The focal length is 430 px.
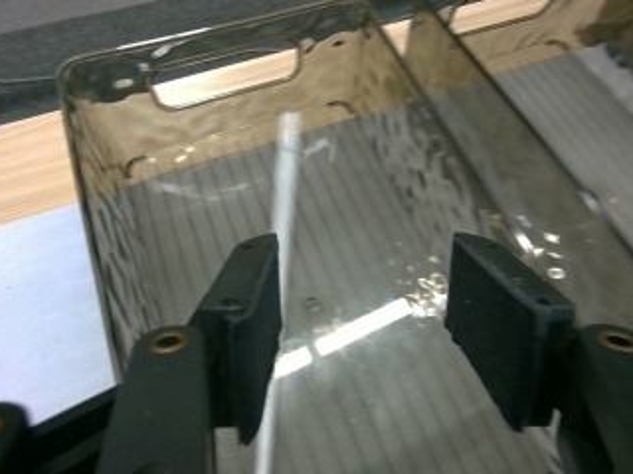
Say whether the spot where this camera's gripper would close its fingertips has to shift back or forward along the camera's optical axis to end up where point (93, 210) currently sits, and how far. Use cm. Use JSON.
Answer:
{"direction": "forward", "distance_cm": 5.5}

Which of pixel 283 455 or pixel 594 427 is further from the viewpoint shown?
pixel 283 455

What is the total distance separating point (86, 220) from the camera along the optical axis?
16.2 cm

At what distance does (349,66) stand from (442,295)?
14.5cm

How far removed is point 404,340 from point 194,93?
177 mm

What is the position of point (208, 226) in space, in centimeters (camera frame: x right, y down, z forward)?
(-6.0, -0.6, 24.4)

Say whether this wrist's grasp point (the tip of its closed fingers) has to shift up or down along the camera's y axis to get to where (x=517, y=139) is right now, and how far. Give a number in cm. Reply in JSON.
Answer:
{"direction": "up", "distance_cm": 5.4}

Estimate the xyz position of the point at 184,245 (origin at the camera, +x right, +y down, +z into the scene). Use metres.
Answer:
(-0.072, 0.005, 0.238)

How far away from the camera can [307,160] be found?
266 millimetres

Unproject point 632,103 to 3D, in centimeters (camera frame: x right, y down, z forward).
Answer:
(22.2, -9.4, 29.2)

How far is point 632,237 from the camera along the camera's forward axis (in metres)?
0.25

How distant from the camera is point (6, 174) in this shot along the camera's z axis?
27.7 centimetres

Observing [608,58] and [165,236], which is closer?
[165,236]

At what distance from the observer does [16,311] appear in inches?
8.71

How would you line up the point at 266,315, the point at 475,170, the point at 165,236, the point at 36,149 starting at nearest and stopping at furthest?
the point at 266,315
the point at 475,170
the point at 165,236
the point at 36,149

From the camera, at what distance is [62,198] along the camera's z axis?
0.878 feet

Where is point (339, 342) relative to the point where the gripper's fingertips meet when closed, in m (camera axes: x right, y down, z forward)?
(-0.002, 0.046, 0.103)

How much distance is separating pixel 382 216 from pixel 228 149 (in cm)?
10.3

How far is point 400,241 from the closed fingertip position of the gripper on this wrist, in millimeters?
134

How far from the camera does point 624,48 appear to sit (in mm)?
289

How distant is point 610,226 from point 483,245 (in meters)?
0.11

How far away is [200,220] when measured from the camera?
24.5 centimetres

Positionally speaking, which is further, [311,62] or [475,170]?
[311,62]

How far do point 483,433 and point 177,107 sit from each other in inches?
9.23

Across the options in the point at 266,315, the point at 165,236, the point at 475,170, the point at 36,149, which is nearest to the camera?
the point at 266,315

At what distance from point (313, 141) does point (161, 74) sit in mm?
96

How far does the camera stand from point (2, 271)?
23.1 cm
